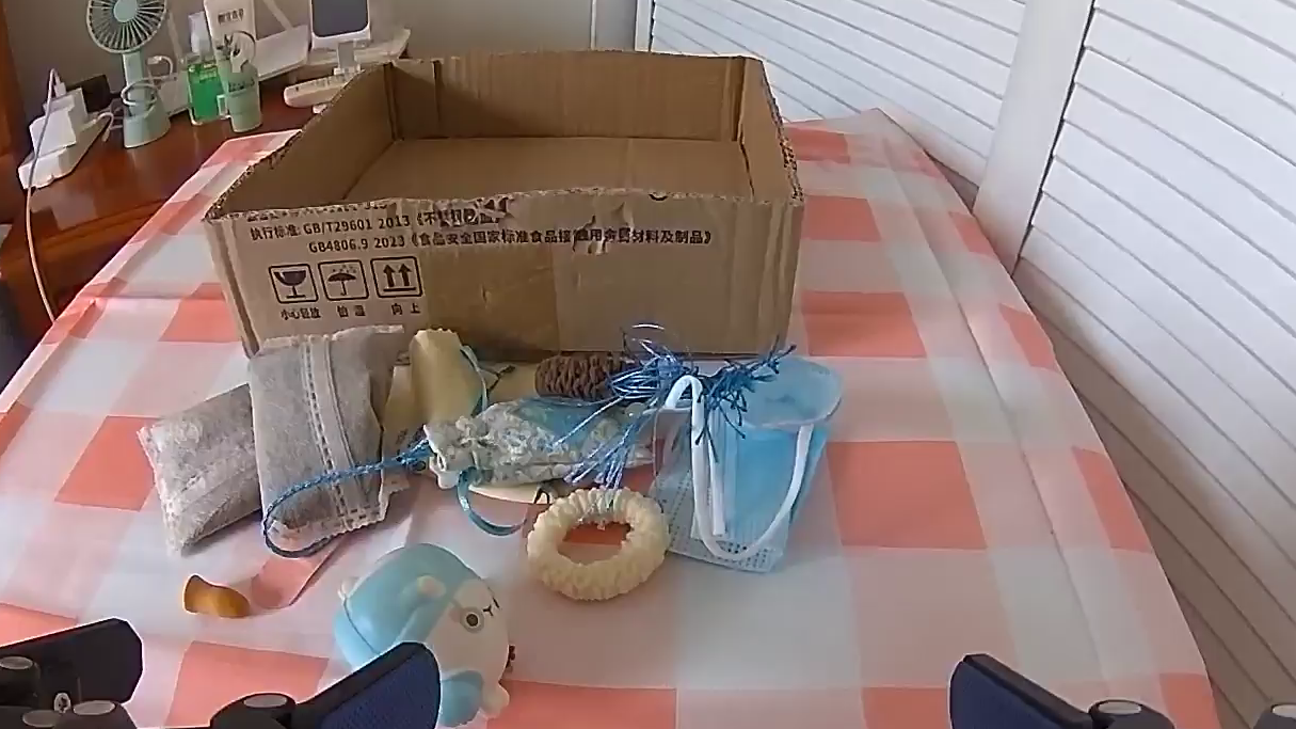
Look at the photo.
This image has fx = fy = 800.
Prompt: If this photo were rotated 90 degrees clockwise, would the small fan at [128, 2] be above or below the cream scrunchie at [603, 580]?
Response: above

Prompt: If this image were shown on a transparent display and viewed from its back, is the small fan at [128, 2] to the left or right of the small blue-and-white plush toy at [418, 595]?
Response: right

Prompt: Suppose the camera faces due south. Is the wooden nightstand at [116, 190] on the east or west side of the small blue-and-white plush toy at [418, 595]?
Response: east

